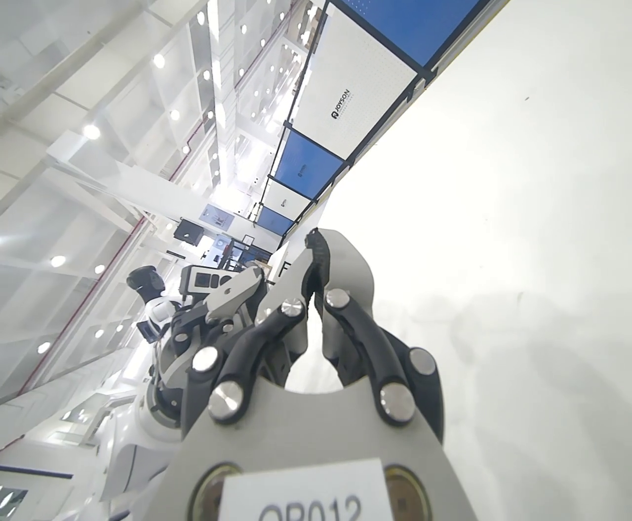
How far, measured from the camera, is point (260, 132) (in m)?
5.579

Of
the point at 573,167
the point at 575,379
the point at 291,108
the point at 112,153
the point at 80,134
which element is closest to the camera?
the point at 575,379

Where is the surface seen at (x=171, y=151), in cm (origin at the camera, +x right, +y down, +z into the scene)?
(-327.6, -218.8, 486.7)

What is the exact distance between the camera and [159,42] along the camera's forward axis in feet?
11.432

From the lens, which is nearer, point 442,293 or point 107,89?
point 442,293

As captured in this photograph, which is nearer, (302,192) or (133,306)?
(302,192)

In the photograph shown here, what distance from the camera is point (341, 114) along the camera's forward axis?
2.477 m

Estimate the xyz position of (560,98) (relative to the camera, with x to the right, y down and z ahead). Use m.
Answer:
(0.177, -0.112, 0.163)

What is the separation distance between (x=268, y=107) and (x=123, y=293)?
557.4 cm

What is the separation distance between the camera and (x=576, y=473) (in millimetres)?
84

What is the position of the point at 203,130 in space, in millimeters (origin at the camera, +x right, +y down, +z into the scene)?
(-2775, -2867, 5283)

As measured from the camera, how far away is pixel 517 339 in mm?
122

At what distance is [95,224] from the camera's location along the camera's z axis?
13.759 ft

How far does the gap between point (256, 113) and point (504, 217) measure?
652.1 cm

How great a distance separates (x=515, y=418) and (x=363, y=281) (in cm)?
10.2

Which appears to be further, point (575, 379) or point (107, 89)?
point (107, 89)

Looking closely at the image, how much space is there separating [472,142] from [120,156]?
18.113 feet

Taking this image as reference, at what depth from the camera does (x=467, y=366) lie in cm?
13.8

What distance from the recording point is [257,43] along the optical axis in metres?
5.137

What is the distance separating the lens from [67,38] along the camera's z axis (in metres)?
2.961

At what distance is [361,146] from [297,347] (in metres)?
3.060

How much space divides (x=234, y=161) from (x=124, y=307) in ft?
14.333

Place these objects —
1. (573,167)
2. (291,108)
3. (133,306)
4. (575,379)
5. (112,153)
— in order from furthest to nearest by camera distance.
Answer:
(133,306) > (112,153) > (291,108) > (573,167) > (575,379)
